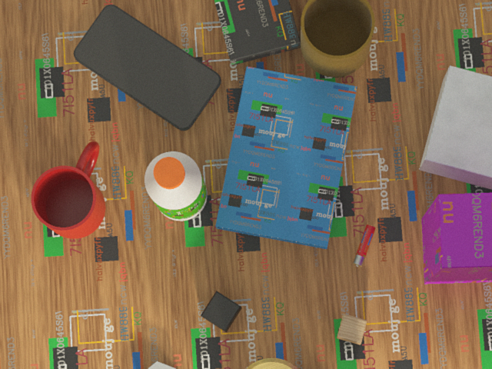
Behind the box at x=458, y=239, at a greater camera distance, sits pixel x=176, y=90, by 0.22 metres.
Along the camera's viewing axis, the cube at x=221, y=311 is 1.63 metres out.
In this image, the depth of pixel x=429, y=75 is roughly 1.69 metres.
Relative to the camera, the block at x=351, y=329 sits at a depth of 1.63 metres.
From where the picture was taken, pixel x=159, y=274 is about 1.67 metres away.
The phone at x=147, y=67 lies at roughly 1.69 metres from the camera.
